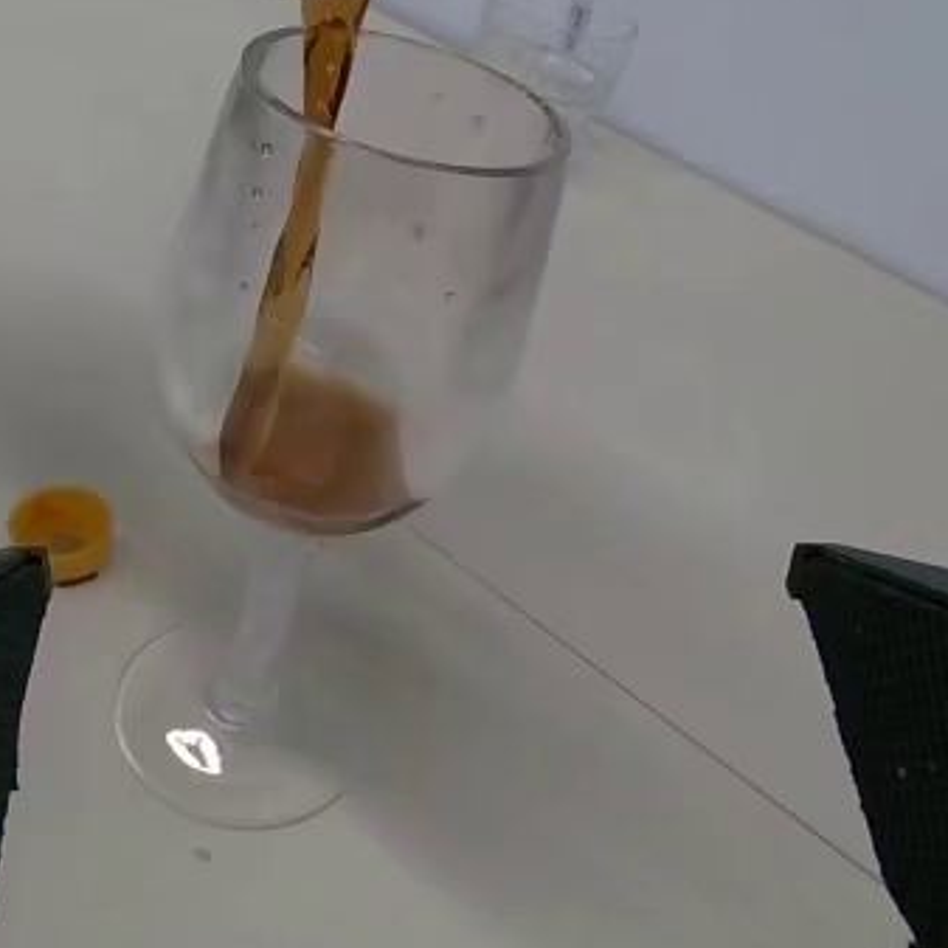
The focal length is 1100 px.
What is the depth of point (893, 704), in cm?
8.7
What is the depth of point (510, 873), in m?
0.275
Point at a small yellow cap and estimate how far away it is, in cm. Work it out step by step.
Position in the image: (63, 519)
Opposite edges: (30, 495), (106, 566)
Apparent span = √((106 - 30)² + (566 - 495)²) = 104 px
Actual span ≈ 3.1 cm
Distance from the camera = focal length × actual span / apparent span = 1100 × 3.1 / 104 = 32.8 cm
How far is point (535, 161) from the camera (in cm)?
19.7
